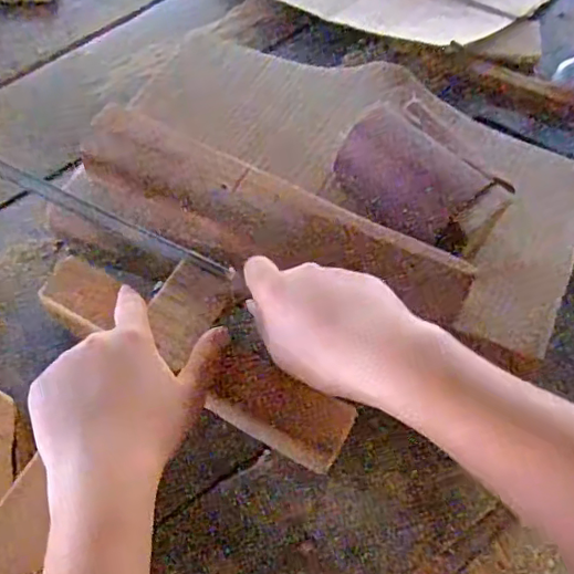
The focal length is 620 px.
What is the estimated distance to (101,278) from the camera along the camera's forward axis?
41.5 cm

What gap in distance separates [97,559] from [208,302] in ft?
0.561

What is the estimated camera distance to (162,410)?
1.045ft

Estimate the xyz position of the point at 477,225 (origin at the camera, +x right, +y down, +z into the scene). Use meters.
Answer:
(0.125, -0.037, 0.434)

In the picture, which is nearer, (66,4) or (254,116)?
(254,116)

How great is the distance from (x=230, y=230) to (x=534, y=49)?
364 mm

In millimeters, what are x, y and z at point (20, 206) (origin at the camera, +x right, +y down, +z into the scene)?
(-215, -61, 494)

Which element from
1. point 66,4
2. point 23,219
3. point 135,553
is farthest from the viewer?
point 66,4

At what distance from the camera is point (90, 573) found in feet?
0.847

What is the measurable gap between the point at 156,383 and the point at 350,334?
0.350 feet

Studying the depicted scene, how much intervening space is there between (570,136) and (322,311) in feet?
1.078

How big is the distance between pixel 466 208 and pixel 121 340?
24.9 cm

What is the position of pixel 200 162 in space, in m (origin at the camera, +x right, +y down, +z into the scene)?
(-0.063, -0.083, 0.446)

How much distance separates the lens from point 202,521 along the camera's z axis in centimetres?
36.6

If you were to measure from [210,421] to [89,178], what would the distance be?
21.3cm

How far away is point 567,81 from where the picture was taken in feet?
1.924

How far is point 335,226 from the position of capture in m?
0.429

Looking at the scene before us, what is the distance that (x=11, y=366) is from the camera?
15.53 inches

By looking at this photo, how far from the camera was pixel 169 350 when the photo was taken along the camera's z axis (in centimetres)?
36.1

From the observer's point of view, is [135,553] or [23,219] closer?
[135,553]

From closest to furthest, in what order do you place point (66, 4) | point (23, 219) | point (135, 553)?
point (135, 553), point (23, 219), point (66, 4)

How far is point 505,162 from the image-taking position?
1.620 feet
